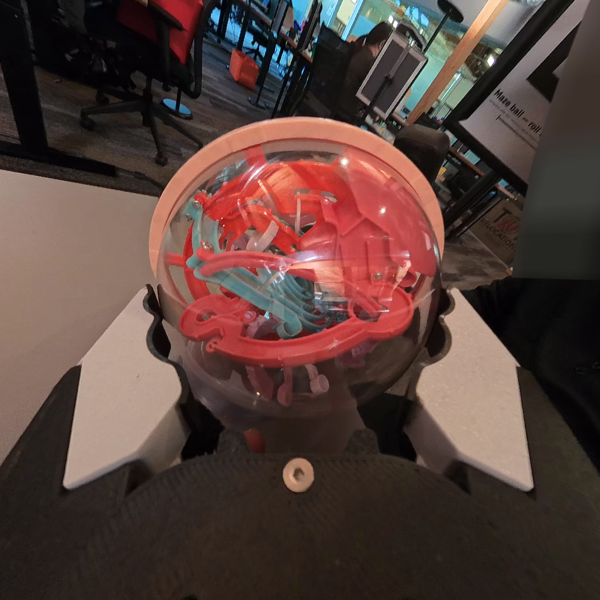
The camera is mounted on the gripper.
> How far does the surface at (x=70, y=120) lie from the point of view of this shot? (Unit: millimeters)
Approx. 1387 mm
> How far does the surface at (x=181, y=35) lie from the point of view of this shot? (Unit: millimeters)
Approx. 1185 mm
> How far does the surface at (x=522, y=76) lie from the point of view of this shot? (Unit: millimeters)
Approx. 335 mm
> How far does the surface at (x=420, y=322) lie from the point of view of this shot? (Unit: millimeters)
Approx. 106 mm
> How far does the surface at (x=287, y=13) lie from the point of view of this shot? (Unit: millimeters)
Approx. 2975 mm
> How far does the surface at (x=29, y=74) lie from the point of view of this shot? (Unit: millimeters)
Approx. 906 mm
